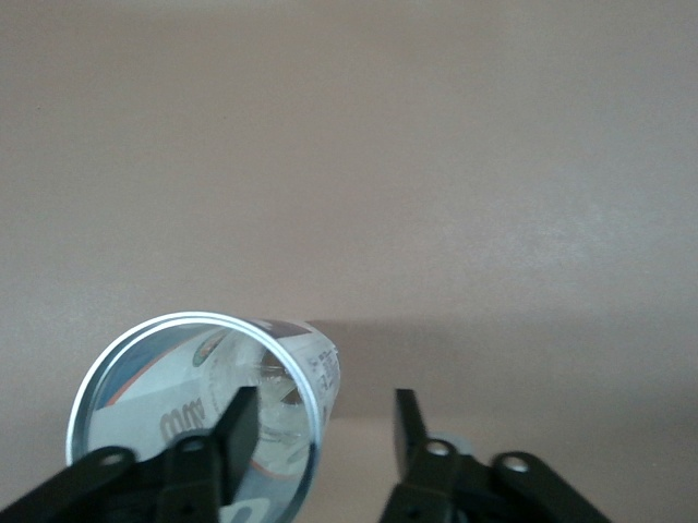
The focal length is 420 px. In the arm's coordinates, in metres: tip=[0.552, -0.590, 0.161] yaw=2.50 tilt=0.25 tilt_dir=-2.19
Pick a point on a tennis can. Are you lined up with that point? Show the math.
Tennis can: pixel (187, 393)
Going straight down, the gripper lands at: (325, 425)
Error right in the picture: about -0.072 m
Error up in the picture: about 0.008 m
Picture right, in the arm's axes = (cos(yaw), sin(yaw)) = (cos(2.50), sin(2.50)) = (-0.801, 0.598)
Picture up, in the arm's axes = (-sin(yaw), cos(yaw)) = (-0.598, -0.801)
Move = error right * picture right + error up * picture up = -0.072 * (-0.801, 0.598) + 0.008 * (-0.598, -0.801) = (0.053, -0.049) m
Target = tip + move = (0.552, -0.590) + (0.053, -0.049) = (0.605, -0.639) m
Length of the move = sqrt(0.053^2 + (-0.049)^2) = 0.072 m
Lined up (within 0.02 m)? 0.072 >= 0.02, so no
